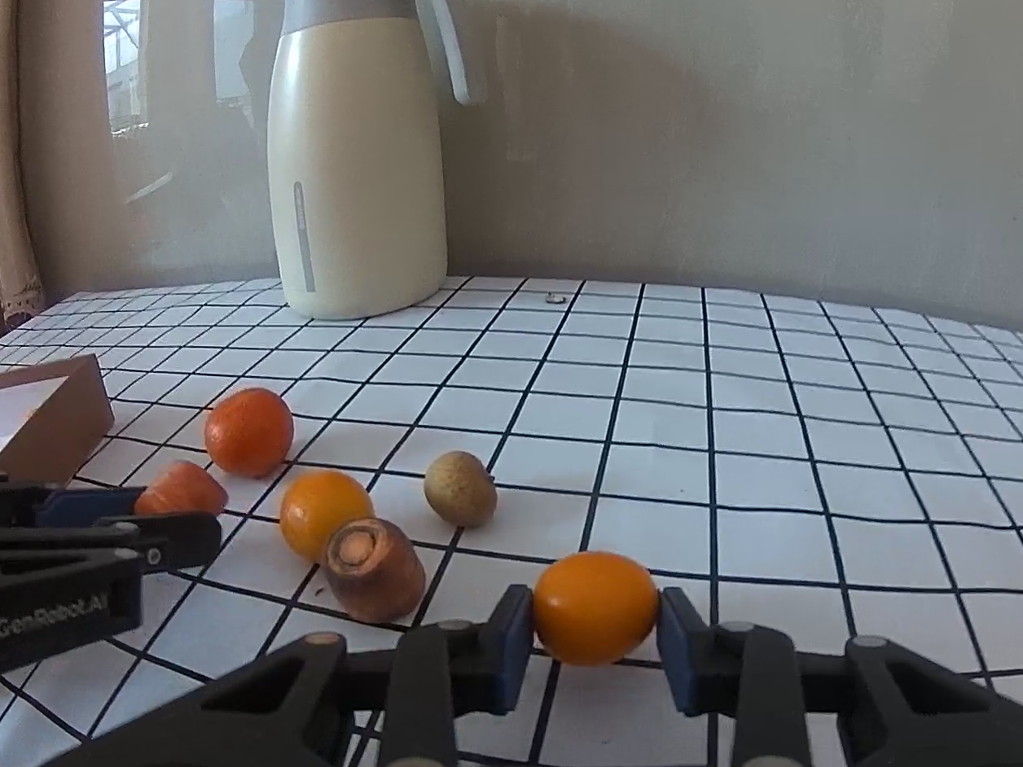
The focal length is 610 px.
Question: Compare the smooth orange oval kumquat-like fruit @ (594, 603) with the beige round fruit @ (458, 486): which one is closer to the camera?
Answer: The smooth orange oval kumquat-like fruit is closer to the camera.

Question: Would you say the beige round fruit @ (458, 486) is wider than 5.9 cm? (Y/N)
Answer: N

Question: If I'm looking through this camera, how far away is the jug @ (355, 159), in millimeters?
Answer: Maybe 350 mm.

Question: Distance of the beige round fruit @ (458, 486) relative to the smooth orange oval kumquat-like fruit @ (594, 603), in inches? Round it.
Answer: Best guess: 4 in.

